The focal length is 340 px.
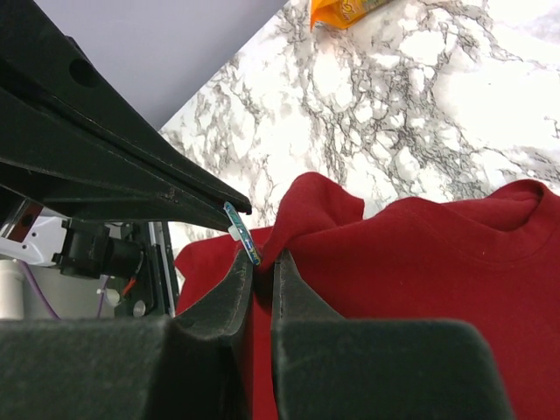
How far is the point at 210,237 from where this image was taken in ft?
1.664

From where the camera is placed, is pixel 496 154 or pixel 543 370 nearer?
pixel 543 370

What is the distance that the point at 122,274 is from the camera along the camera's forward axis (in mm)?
564

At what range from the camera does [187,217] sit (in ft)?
0.490

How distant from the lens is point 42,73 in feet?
0.326

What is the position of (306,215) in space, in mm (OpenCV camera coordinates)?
(12, 2, 165)

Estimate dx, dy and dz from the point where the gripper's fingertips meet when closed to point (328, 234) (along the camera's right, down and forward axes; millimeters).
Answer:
(27, -9, 11)

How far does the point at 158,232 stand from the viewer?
0.595 metres

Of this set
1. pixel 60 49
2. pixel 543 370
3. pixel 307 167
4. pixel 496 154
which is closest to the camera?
pixel 60 49

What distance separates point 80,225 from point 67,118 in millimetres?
443

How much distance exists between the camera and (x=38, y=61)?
0.323 ft

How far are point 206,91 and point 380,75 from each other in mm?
343

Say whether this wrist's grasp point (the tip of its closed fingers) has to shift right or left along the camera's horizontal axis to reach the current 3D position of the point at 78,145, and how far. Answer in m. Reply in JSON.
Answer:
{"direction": "left", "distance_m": 0.059}

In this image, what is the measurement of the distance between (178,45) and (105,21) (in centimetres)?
11.8

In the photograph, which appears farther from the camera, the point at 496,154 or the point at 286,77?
the point at 286,77

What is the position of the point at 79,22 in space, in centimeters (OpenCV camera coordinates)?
(-31.7, -29.5, 52.9)

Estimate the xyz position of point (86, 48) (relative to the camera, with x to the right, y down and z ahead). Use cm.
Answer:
(-32.4, -27.0, 56.0)

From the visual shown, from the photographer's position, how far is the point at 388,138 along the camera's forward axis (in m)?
0.383

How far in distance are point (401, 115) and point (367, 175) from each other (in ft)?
0.249

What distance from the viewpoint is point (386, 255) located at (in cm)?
17.1

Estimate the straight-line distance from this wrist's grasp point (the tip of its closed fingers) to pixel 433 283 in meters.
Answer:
0.099

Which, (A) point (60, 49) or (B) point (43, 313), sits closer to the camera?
(A) point (60, 49)

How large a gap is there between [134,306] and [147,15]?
476mm

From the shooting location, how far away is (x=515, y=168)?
0.985ft

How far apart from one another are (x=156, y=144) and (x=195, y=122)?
0.530 m

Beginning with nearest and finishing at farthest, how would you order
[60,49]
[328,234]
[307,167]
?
[60,49] < [328,234] < [307,167]

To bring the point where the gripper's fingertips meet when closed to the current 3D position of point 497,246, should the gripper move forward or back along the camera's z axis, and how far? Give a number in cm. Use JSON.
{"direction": "forward", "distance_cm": 6.9}
